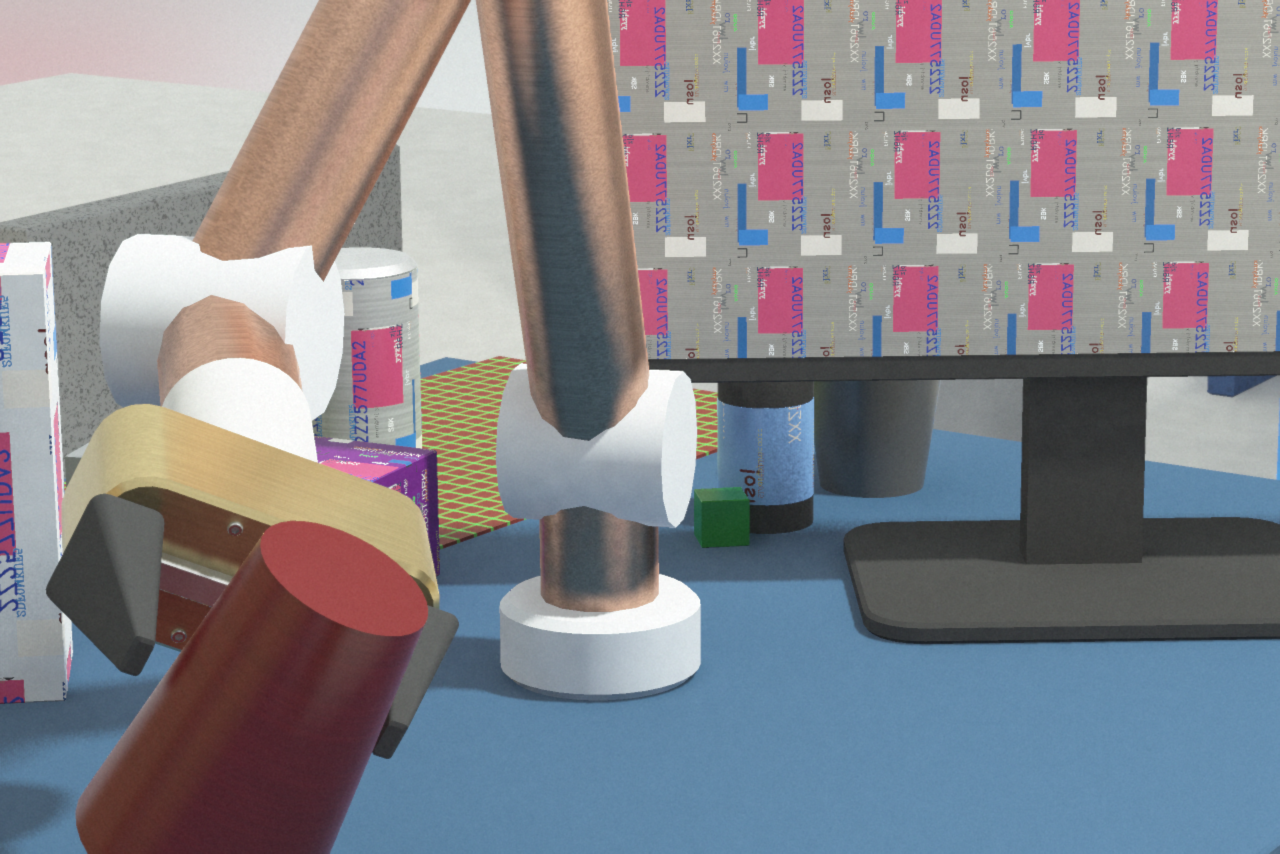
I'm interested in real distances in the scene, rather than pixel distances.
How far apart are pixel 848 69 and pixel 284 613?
59.8 centimetres

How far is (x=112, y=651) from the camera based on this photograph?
3.404 feet

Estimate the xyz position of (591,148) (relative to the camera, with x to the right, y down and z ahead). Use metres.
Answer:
(-0.019, -0.111, 1.332)

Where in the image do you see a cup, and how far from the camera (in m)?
(264, 706), 1.001 m

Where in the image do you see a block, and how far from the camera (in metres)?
[721, 517], 1.647 metres

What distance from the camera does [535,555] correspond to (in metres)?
1.641

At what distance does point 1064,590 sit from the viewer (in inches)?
60.72

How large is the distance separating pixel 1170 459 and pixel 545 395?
3058mm

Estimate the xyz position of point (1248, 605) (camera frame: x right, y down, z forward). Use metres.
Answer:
(0.276, 0.081, 1.517)

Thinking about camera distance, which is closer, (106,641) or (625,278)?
(106,641)

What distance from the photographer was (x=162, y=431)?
109.7 centimetres

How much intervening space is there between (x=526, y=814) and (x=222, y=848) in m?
0.294

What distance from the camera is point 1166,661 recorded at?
1472mm

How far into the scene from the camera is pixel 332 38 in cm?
123.6

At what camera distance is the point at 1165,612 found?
150.8 centimetres

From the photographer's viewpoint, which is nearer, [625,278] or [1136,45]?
[625,278]

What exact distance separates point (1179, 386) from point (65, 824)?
3620 millimetres

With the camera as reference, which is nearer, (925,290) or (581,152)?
(581,152)

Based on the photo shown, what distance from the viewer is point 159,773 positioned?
1017 millimetres
